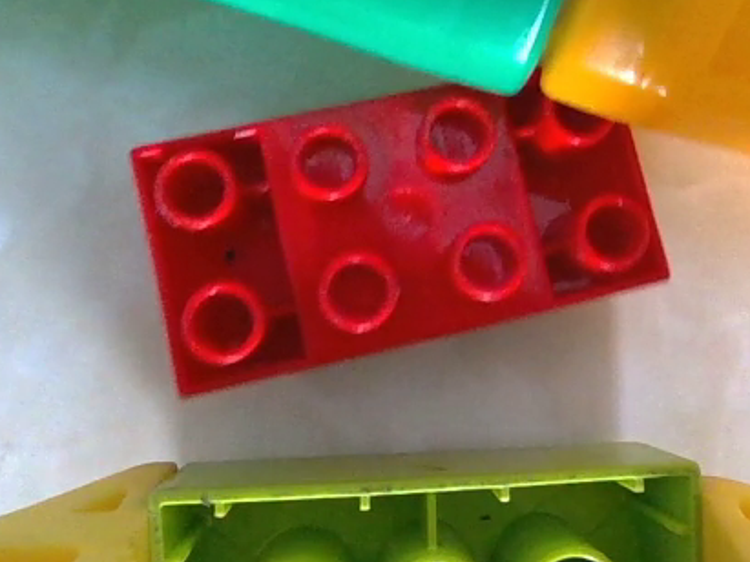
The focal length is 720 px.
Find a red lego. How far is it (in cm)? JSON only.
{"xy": [327, 236], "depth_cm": 8.8}
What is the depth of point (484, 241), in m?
0.090
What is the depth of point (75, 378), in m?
0.102
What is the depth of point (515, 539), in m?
0.088
